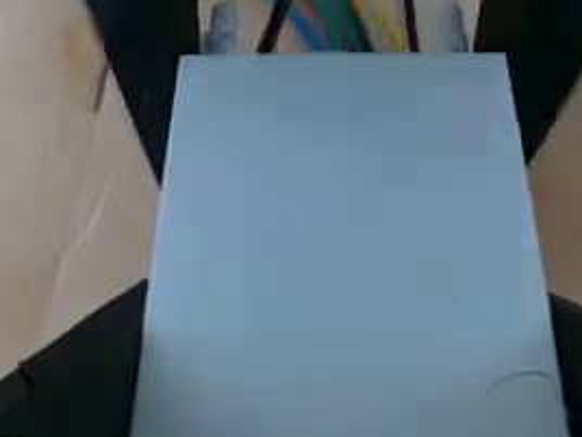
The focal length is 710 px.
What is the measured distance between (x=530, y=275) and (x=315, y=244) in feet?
0.088

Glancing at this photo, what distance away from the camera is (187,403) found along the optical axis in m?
0.082

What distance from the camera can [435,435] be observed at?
0.082 meters

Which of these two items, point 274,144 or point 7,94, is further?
point 7,94

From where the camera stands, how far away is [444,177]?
0.095 m

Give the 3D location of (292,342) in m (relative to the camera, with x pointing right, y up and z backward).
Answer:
(0.000, -0.015, -0.086)

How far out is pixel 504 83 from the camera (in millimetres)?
100

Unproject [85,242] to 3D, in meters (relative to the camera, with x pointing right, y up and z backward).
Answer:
(-0.051, -0.006, -0.174)

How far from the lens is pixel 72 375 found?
7.2cm

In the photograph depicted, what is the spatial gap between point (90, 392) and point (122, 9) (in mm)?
66

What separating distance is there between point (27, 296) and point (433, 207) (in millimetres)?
112

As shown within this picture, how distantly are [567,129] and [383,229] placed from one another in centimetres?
10.5

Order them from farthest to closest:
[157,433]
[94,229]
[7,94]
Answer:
1. [7,94]
2. [94,229]
3. [157,433]

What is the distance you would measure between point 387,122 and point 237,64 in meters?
0.023

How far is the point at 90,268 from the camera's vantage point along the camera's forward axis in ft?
0.558

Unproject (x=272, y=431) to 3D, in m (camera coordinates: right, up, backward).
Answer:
(-0.002, -0.025, -0.082)

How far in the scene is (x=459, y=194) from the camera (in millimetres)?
94

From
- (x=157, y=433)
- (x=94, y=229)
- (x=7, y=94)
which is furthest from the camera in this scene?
(x=7, y=94)

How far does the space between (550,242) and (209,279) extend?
0.099 m

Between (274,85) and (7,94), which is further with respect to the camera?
(7,94)

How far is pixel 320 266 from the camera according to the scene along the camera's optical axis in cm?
9.0

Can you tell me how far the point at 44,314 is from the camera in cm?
16.5
